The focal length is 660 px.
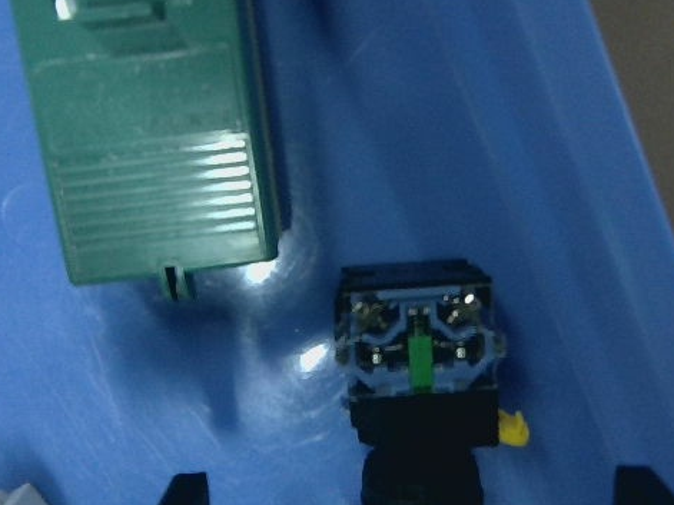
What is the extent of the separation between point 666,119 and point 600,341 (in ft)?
0.192

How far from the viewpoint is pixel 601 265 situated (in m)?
0.148

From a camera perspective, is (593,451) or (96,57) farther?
(593,451)

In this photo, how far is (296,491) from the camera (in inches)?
7.06

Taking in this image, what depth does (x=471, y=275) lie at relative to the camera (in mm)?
149

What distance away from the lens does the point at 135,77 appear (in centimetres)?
12.9

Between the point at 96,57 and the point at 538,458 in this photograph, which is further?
the point at 538,458

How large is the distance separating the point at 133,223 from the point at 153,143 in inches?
0.66

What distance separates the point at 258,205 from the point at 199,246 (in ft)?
0.048

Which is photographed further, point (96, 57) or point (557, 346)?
point (557, 346)

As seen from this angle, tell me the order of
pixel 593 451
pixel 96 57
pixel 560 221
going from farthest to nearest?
pixel 593 451, pixel 560 221, pixel 96 57

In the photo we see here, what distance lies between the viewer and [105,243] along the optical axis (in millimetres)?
136

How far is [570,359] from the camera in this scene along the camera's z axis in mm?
171

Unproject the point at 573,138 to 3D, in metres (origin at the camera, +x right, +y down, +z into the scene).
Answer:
(0.050, -0.024, 0.138)

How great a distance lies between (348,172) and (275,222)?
1.08 inches

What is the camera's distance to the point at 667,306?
14.4 centimetres

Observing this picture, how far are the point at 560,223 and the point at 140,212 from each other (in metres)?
0.094

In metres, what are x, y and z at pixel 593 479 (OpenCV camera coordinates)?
(0.069, 0.062, 0.178)

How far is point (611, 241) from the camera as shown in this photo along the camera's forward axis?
0.143 metres

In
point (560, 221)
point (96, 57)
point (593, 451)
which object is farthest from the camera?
point (593, 451)

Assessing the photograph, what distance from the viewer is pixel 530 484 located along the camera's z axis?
0.179m

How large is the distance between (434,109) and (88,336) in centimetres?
10.3

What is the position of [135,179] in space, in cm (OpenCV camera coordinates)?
(-4.0, -1.5, 13.3)
